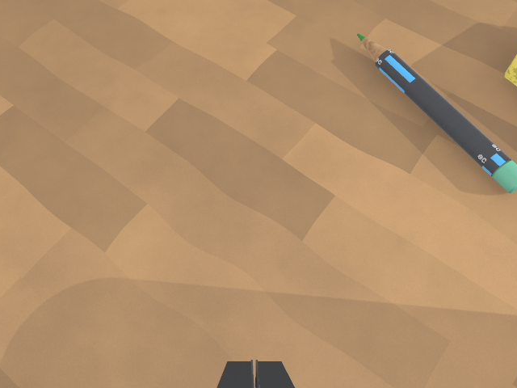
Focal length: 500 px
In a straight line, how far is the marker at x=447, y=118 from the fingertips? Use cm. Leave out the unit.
22.1

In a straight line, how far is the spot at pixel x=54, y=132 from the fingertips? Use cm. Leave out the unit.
22.7

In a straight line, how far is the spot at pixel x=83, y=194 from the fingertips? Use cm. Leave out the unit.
18.0

